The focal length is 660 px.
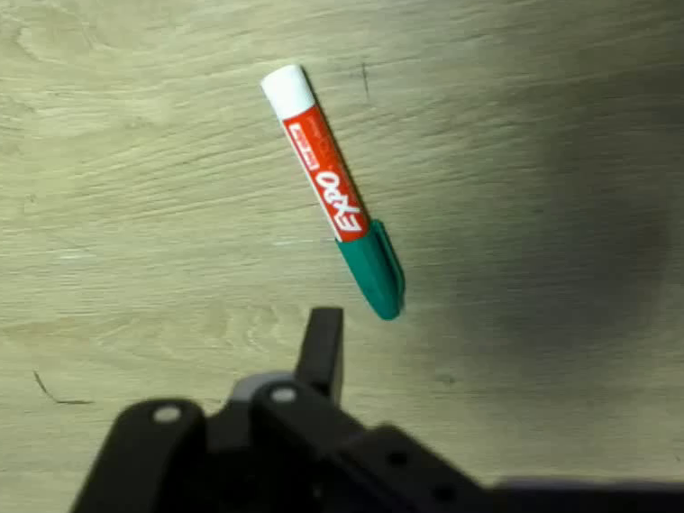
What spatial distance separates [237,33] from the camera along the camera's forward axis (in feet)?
0.944

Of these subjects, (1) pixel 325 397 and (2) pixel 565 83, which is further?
(2) pixel 565 83

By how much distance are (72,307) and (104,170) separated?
95 millimetres

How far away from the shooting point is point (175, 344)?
1.269 feet

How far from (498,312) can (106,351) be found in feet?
0.755

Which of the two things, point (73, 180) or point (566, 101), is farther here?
point (73, 180)

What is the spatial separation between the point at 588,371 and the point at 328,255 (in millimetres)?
152

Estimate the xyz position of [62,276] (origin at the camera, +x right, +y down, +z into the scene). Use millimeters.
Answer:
(-154, 11, 376)

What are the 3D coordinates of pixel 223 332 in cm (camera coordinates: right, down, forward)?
(-6.6, 4.3, 37.5)

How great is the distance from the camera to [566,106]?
27.8cm

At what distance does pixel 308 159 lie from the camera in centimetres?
30.2

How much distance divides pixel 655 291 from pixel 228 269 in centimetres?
21.6

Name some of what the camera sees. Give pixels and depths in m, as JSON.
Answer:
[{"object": "red printed label", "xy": [328, 175], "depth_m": 0.306}, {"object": "clip", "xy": [391, 259], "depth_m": 0.330}]

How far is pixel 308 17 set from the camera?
27.9cm

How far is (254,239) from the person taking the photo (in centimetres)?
34.0

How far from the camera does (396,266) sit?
332 mm

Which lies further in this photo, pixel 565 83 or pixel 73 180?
pixel 73 180

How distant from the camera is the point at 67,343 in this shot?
0.403 m
